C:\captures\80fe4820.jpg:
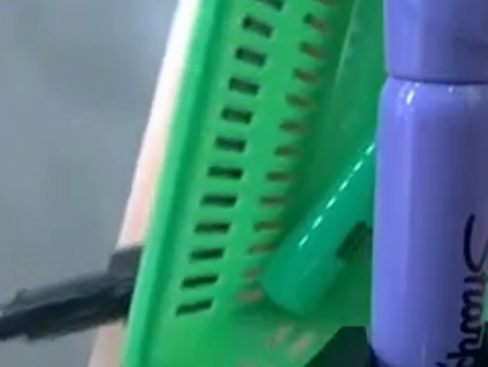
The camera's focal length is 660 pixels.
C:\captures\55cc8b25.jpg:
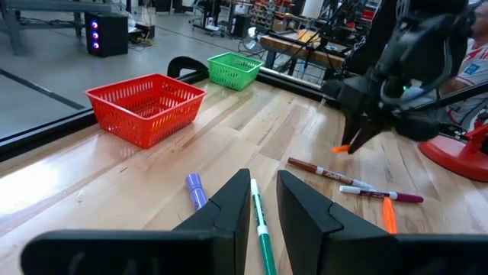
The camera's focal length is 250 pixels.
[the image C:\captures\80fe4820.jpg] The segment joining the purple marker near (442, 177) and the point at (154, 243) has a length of 9.3 cm.
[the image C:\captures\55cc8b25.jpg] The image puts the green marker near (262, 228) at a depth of 26.2 cm.
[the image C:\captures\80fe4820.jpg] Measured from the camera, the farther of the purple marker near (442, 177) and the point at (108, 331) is the point at (108, 331).
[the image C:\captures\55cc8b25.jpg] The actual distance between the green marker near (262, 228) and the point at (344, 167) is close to 23.5 cm.
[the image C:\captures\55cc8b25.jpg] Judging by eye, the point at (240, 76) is 63.3 cm from the camera.
